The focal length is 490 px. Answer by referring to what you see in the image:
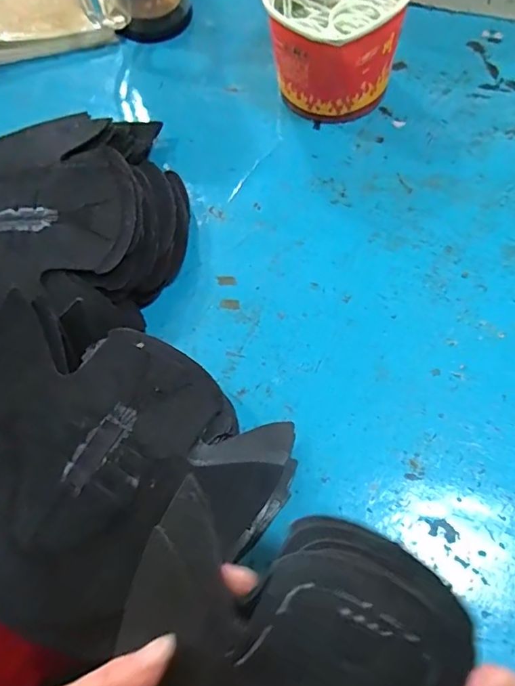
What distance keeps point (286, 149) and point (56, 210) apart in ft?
0.65

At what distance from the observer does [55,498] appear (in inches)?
11.25

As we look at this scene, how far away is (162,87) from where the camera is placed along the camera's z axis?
1.621ft

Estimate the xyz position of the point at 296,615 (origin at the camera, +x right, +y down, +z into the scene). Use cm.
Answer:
(1.6, 11.3, 19.2)

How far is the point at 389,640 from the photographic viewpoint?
18.6 centimetres

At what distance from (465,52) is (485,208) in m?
0.18

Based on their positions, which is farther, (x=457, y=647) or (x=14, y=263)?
(x=14, y=263)

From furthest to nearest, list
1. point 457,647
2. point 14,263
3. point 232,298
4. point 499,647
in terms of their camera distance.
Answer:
point 232,298, point 14,263, point 499,647, point 457,647

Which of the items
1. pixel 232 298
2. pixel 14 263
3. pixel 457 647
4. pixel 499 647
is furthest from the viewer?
pixel 232 298

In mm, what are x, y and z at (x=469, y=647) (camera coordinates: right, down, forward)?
(88, 127, 188)

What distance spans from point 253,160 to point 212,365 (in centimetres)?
19.4

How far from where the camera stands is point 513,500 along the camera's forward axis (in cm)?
29.7

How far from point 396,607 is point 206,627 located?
3.15 inches

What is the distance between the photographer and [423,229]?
15.53 inches

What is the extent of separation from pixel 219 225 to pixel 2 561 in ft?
0.93

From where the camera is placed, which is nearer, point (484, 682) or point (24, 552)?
point (484, 682)

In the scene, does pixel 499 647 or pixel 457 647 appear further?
pixel 499 647

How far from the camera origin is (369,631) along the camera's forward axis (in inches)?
7.39

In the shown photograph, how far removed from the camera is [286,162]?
1.432 feet

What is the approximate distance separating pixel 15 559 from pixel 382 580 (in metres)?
0.21

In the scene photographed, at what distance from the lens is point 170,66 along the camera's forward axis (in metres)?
0.50

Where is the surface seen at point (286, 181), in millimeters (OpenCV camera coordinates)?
(25, -133, 428)

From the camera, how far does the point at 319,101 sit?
430mm
